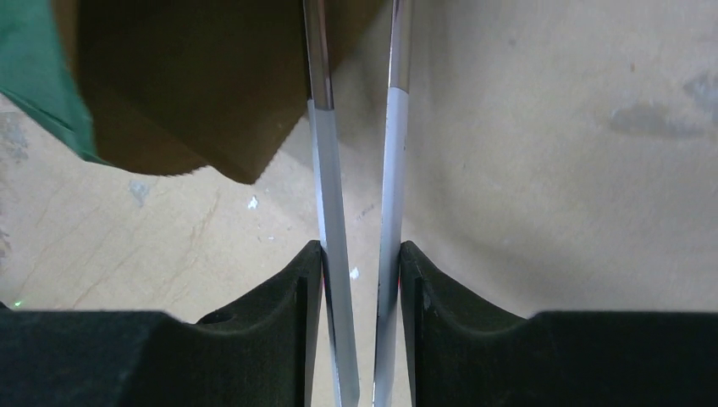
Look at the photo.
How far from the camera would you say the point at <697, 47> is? 0.140 m
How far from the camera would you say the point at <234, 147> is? 0.136 m
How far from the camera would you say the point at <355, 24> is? 0.171 m
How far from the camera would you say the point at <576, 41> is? 0.151 m
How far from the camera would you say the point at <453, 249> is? 0.185 m
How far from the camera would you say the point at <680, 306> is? 0.162 m
